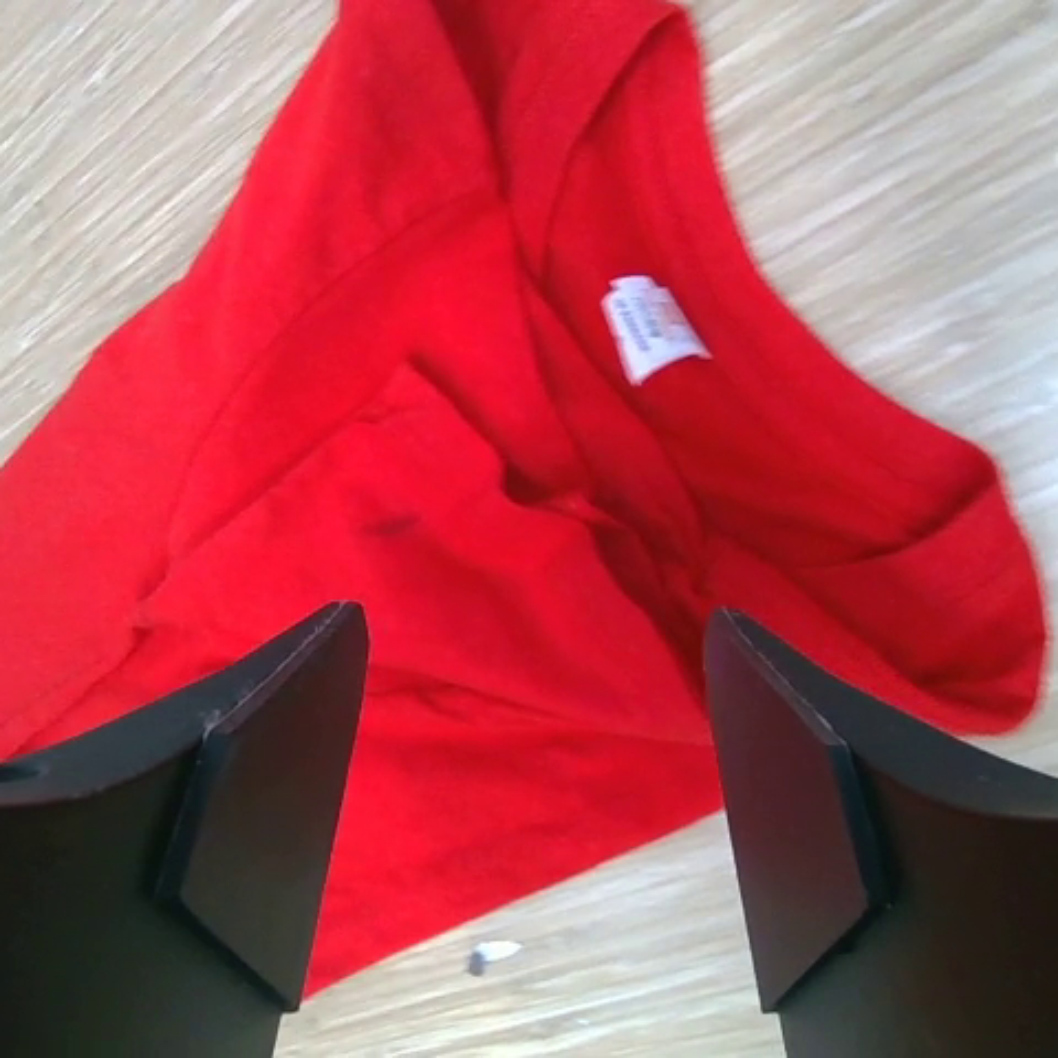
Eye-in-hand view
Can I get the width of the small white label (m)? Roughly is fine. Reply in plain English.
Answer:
My estimate is 0.02 metres.
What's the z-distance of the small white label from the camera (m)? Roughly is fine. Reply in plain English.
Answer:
0.23 metres.
